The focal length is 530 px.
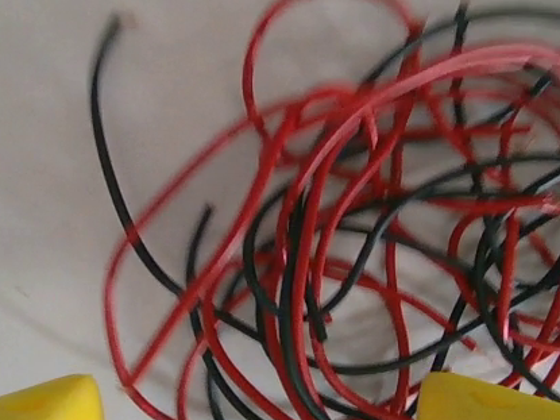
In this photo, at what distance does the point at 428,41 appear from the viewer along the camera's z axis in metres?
0.182

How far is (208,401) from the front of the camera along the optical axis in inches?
7.01

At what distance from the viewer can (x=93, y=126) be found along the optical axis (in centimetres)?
16.5

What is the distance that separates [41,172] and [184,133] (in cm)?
4.8

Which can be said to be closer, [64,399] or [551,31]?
[64,399]

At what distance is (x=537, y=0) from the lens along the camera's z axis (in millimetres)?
187

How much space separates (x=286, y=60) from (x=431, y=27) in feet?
0.167

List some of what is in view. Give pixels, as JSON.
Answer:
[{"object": "cables", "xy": [412, 219]}]

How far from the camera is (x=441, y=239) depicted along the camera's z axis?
0.186 metres

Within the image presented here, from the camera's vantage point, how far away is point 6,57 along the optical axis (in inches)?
6.44

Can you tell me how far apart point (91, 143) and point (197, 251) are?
0.049 m

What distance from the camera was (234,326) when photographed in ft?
0.565

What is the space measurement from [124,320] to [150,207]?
3.9 cm

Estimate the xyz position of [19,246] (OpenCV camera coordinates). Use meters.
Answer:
(-0.084, 0.012, 0.167)

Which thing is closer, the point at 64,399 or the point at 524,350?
the point at 64,399

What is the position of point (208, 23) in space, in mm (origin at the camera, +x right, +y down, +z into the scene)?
(-24, -61, 172)

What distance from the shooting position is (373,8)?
0.587ft
